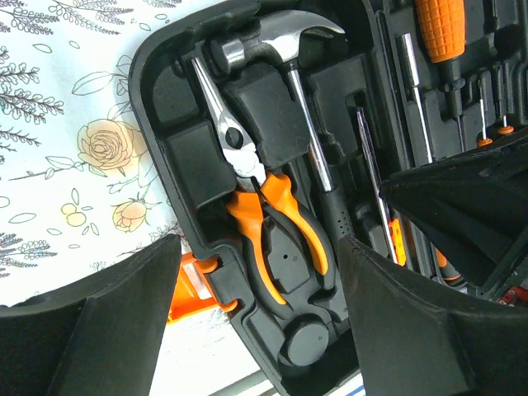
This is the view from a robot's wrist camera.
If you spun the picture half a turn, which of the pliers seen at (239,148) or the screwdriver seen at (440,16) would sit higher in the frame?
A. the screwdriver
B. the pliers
B
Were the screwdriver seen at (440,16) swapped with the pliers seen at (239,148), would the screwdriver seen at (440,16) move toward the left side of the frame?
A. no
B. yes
B
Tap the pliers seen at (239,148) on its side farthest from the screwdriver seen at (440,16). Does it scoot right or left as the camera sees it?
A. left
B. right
B
